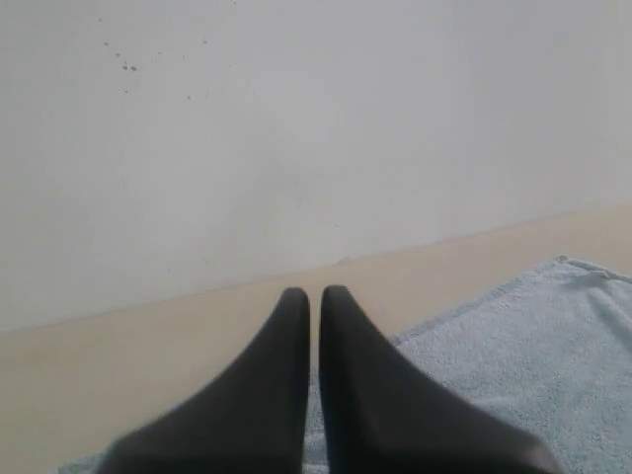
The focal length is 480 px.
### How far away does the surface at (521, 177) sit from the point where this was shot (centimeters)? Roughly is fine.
About 87 centimeters from the camera.

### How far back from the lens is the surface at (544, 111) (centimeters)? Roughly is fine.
About 83 centimeters from the camera.

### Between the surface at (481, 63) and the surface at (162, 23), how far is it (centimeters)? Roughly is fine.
The distance is about 47 centimeters.

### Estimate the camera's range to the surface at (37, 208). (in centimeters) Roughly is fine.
The surface at (37, 208) sits about 59 centimeters away.

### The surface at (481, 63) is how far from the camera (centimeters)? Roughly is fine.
Looks like 75 centimeters.

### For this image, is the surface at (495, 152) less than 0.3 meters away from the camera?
no

